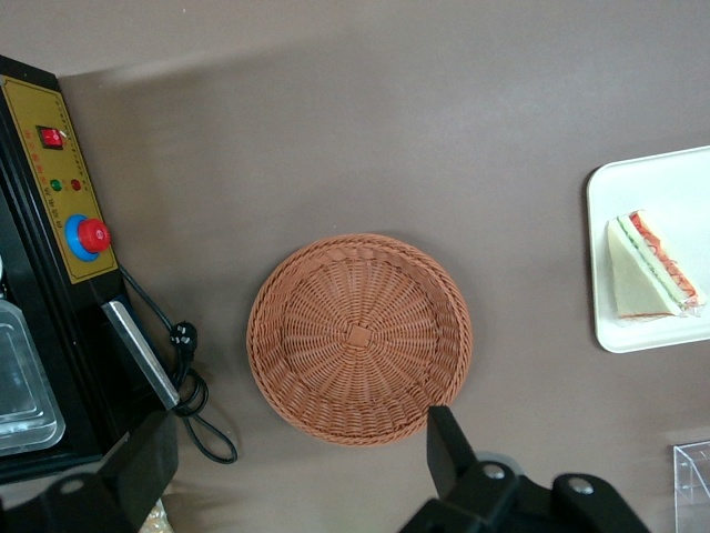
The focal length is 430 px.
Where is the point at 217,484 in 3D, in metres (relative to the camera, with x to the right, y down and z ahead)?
(-0.219, 0.333, 0.670)

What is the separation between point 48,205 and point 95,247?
0.225 ft

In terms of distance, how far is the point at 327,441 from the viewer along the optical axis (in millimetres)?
587

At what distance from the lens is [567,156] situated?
21.99 inches

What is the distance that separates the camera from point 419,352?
60.3 centimetres

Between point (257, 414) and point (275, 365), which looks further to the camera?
point (257, 414)

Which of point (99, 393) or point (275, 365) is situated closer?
point (99, 393)

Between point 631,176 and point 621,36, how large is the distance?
0.171m

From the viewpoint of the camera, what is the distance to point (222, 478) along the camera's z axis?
2.189 feet

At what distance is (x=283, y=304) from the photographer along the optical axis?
58.4cm

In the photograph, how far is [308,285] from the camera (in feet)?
1.919

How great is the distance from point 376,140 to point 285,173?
0.127 m

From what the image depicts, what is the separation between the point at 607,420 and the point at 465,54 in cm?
55.7

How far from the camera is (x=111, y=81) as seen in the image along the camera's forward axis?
54.5 cm

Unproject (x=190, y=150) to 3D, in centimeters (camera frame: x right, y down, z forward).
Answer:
(-22.0, -15.9, 56.2)

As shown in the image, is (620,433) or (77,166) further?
(620,433)

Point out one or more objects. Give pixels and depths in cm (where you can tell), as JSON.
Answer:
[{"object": "cream tray", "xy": [667, 194], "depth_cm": 56.4}, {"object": "coiled black cable", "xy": [190, 389]}, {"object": "round reddish-brown wicker basket", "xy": [358, 337], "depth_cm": 59.7}, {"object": "sandwich", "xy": [649, 269], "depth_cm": 53.0}]

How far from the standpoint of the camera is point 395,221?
22.77 inches
